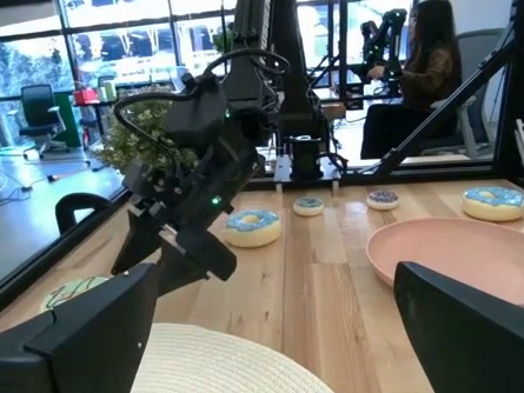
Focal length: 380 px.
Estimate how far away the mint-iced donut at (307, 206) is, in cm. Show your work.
Actual span ≈ 4.8 cm
Edge pixels: (293, 206), (323, 206)
Span in the image = 323 − 293 = 30 px
Depth = focal length × actual span ÷ span in the image = 380 × 4.8 ÷ 30 = 60.8 cm
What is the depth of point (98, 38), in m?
3.95
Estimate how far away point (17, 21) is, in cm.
401.0
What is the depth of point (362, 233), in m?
0.54
